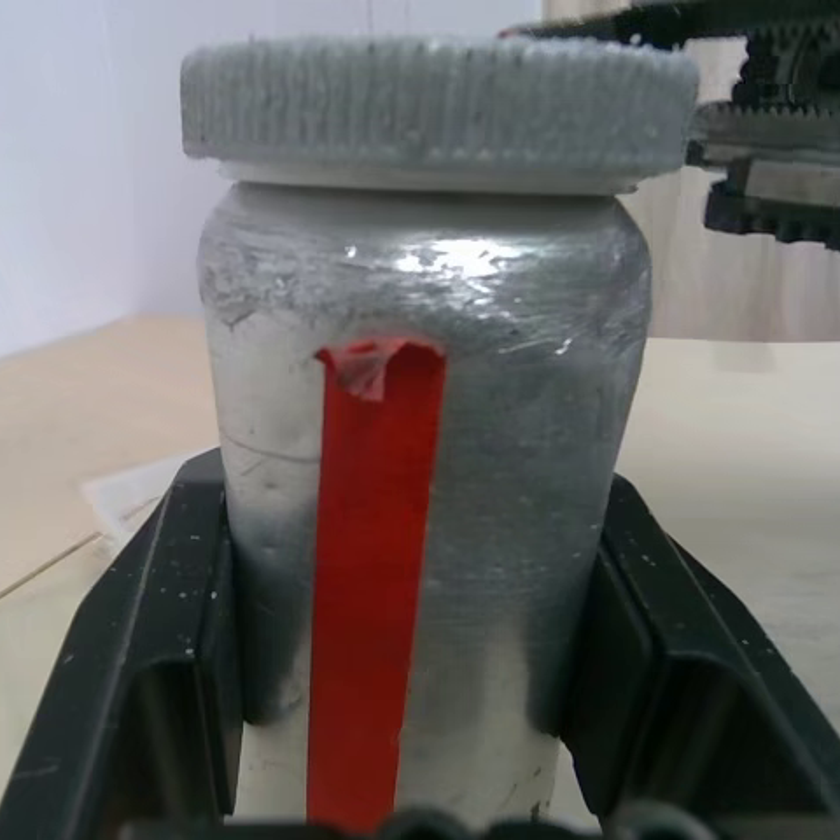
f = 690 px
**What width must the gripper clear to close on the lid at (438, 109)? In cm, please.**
1.1

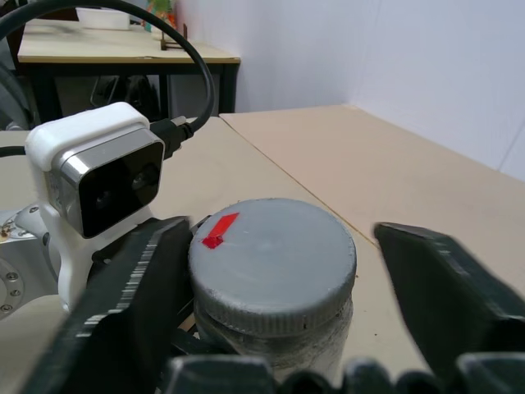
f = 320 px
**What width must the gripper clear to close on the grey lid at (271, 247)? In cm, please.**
4.3

